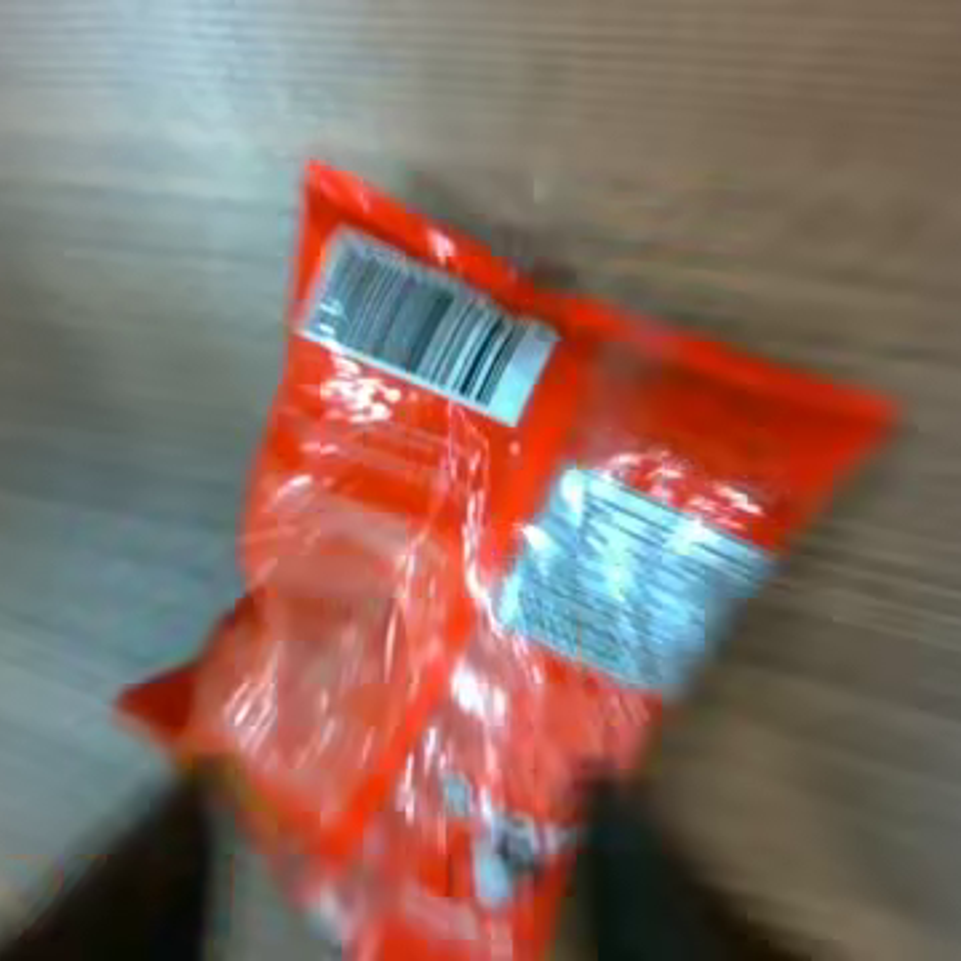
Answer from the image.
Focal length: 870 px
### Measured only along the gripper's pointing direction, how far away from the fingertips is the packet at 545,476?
Approximately 6.0 centimetres

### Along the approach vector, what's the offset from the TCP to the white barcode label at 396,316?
Approximately 7.3 centimetres

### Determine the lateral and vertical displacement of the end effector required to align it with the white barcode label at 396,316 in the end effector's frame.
Left 0.1 centimetres, then up 3.5 centimetres

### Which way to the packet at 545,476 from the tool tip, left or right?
Right

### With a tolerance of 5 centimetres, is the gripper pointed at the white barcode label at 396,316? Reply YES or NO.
YES

